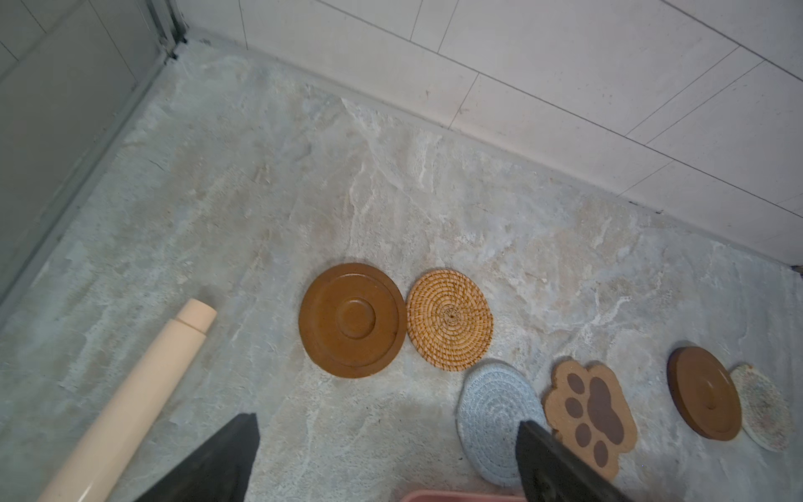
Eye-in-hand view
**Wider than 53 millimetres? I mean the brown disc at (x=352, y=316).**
Yes

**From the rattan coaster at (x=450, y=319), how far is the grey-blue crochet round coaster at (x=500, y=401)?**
The grey-blue crochet round coaster at (x=500, y=401) lies at a distance from the rattan coaster at (x=450, y=319) of about 96 millimetres.

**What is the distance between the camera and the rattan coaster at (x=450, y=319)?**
From the viewpoint of this photo, the rattan coaster at (x=450, y=319) is 319 millimetres away.

